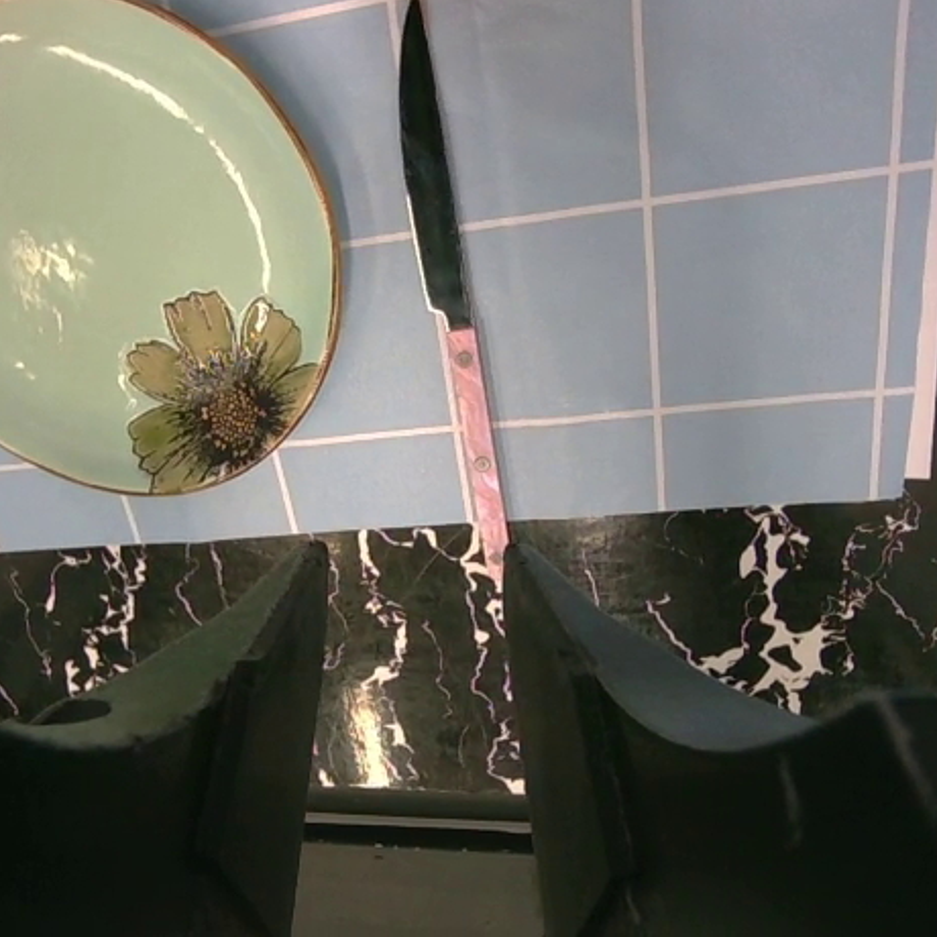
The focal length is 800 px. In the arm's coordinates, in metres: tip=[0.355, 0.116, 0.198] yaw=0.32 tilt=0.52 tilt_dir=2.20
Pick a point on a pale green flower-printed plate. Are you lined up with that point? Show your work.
Pale green flower-printed plate: pixel (102, 235)
Going straight down, the gripper lands at: (498, 335)
Offset right in the image: about -0.160 m
Offset up in the image: about 0.039 m
Image right, in the arm's axes = (cos(yaw), sin(yaw)) = (cos(0.32), sin(0.32)) = (0.949, 0.315)
Image up, in the arm's axes = (-sin(yaw), cos(yaw)) = (-0.315, 0.949)
Move = offset right * image right + offset up * image up = -0.160 * (0.949, 0.315) + 0.039 * (-0.315, 0.949) = (-0.164, -0.013) m
Target = tip + move = (0.355, 0.116) + (-0.164, -0.013) = (0.191, 0.103) m
Distance to move = sqrt((-0.164)^2 + (-0.013)^2) = 0.165 m
Lined up (within 0.02 m)? 0.165 >= 0.02, so no
